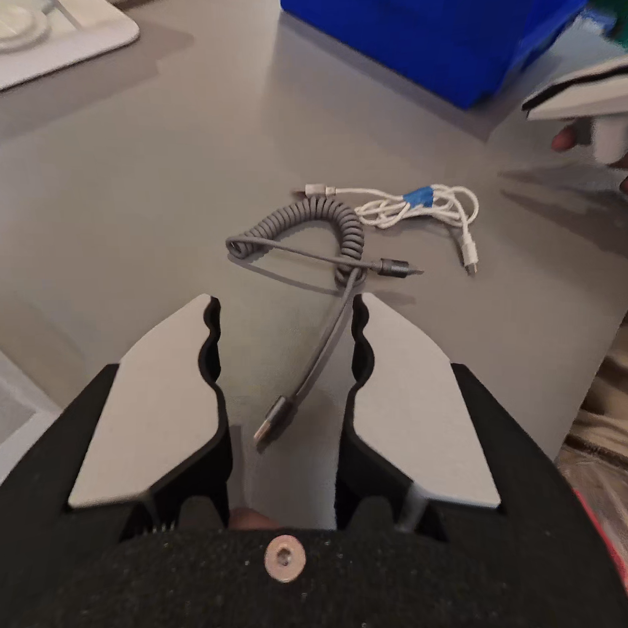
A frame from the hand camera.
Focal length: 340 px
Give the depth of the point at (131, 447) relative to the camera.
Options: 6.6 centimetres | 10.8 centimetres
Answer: 6.6 centimetres
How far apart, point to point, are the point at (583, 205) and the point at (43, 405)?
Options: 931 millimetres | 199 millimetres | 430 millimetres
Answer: 430 millimetres
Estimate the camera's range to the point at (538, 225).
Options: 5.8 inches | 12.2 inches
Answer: 12.2 inches
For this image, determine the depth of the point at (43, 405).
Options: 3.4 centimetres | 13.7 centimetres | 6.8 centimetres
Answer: 13.7 centimetres
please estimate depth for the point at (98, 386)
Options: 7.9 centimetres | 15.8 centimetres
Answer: 7.9 centimetres
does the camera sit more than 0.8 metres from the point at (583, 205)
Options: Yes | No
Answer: No
